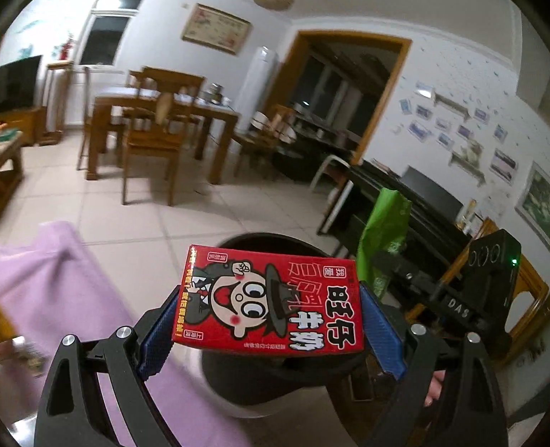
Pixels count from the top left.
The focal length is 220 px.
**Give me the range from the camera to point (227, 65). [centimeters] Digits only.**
283.3

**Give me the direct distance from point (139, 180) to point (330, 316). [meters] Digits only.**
2.079

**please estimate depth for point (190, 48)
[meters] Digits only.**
2.352

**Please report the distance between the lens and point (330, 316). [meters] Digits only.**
0.089

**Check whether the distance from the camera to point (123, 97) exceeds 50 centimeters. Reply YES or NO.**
YES.

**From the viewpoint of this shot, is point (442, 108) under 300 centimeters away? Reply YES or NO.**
YES.

